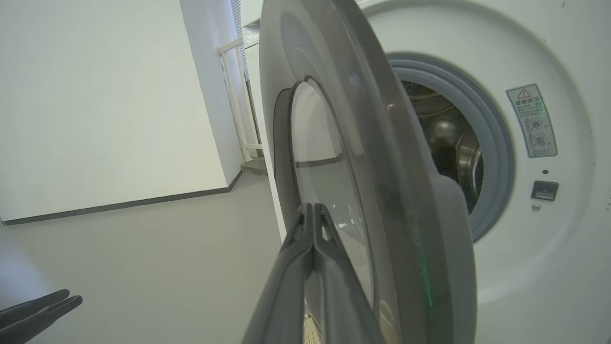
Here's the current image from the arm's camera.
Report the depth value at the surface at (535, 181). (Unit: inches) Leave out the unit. 9.7
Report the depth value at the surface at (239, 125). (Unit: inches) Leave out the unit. 73.8
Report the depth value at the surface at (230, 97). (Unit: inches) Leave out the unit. 72.3
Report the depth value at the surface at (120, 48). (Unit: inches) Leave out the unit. 60.9
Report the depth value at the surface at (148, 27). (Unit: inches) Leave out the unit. 60.3
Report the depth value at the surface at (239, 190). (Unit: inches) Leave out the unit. 66.3
